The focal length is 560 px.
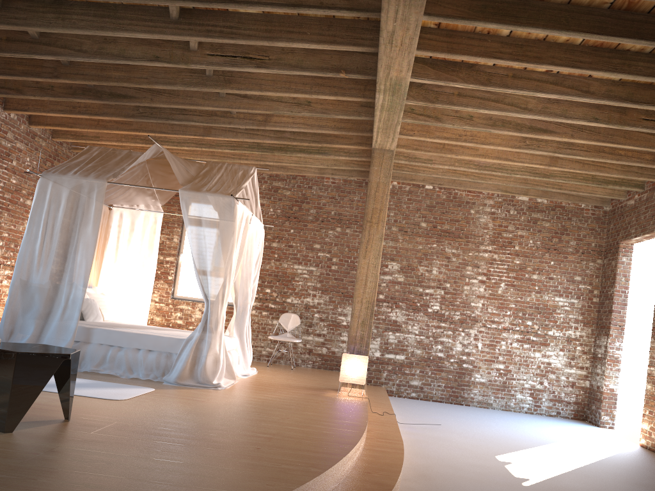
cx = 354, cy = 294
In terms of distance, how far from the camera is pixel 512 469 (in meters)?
5.38

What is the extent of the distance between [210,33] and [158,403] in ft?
10.9

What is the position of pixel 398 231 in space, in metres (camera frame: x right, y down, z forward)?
(0.73, -1.09, 9.77)

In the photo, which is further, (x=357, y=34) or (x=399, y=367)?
(x=399, y=367)

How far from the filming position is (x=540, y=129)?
680cm

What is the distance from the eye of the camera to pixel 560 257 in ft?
31.9

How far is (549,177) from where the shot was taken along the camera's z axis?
8.54 m

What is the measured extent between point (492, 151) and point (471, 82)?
2469mm

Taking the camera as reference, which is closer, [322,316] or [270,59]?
[270,59]

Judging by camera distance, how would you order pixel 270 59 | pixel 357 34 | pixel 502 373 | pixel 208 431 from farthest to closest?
pixel 502 373 → pixel 270 59 → pixel 357 34 → pixel 208 431

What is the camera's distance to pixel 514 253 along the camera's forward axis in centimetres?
973

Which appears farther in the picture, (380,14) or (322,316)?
(322,316)

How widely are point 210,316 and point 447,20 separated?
3.79m

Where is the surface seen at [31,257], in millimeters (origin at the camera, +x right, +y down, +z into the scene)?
(-3551, -397, 6169)

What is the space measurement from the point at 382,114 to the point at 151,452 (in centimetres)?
416

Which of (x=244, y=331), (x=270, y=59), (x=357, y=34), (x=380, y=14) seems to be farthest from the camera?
(x=244, y=331)

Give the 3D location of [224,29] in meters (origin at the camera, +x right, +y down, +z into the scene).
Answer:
(-1.20, -2.39, 5.09)

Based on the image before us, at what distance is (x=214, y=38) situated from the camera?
509 centimetres

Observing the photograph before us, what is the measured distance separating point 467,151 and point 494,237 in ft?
7.25

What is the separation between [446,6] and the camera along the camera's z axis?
448 centimetres

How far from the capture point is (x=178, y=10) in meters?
5.02

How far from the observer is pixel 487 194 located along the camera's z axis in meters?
9.78

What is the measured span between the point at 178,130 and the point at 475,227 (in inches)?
199
